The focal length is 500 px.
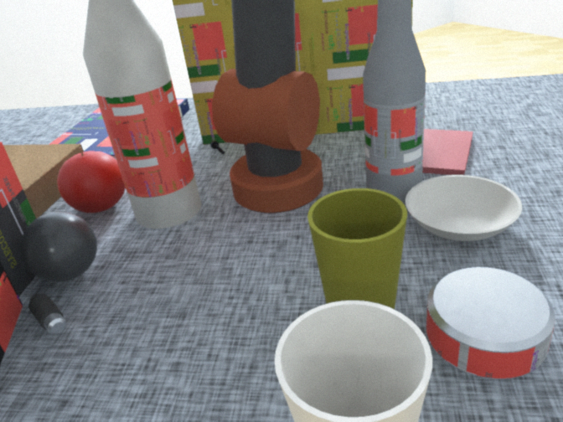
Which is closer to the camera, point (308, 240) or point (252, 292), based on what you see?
point (252, 292)

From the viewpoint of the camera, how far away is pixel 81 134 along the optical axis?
0.763 m

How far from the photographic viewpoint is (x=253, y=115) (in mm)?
505

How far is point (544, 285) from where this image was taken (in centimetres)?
41.1

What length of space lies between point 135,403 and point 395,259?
21.0 cm

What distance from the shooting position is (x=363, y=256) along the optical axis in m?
0.317

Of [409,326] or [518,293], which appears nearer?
[409,326]

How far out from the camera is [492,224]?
48.1 centimetres

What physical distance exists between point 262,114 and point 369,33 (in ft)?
0.757

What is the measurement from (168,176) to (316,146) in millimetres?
233

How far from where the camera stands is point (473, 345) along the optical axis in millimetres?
328

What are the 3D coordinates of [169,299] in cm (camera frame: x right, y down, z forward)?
(-10.0, 7.9, 45.2)

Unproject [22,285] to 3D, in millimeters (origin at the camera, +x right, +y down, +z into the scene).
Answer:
(-246, 70, 484)

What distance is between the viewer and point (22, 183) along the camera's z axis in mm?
595

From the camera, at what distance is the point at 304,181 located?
54.1 centimetres

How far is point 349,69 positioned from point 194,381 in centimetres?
45.5
